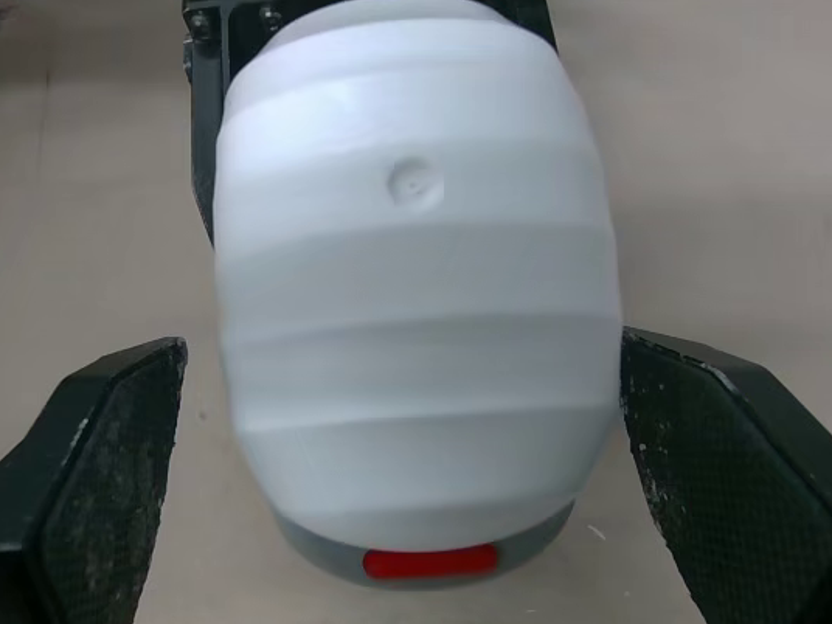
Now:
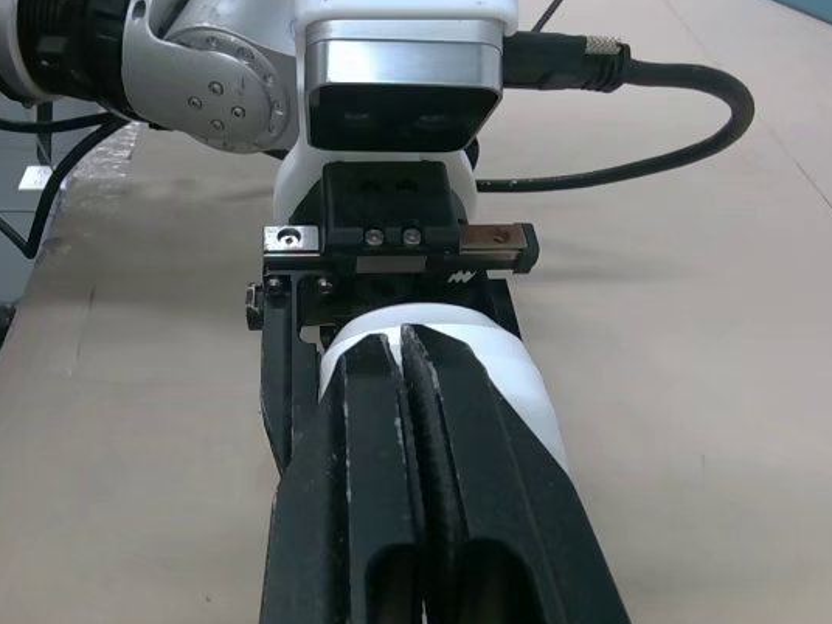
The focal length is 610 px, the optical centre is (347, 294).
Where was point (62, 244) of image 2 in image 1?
[7, 16]
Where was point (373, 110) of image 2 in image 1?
out of view
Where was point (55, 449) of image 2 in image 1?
[30, 258]
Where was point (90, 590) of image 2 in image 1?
hidden
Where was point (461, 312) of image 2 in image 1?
[423, 1]
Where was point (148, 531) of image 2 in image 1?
[136, 339]
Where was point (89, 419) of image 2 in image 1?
[62, 222]
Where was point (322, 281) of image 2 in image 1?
[265, 11]
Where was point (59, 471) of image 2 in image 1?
[38, 281]
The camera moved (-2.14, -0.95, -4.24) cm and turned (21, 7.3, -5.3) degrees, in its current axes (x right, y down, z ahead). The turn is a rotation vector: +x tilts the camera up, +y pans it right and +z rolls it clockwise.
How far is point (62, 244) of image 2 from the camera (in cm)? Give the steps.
Match in image 1: (7, 16)
Lens distortion: small
With the camera's turn undone = (7, 16) rotated by (-21, -7.3, 5.3) degrees = (-44, 214)
Disparity in x = -44 - 62 = -106 px
Pixels from centre = -44 - 347 = -391 px
Depth = (focal length × move right - pixels from centre × move ahead) / disparity = (610 × (-2.14) - (-391) × (-4.24)) / (-106) = (-1305.4 - 1657.84) / (-106) = -2963.24 / (-106) = 28.0 cm
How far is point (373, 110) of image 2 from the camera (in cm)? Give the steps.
Match in image 1: out of view, so can't triangulate
Depth ≈ 13.2 cm
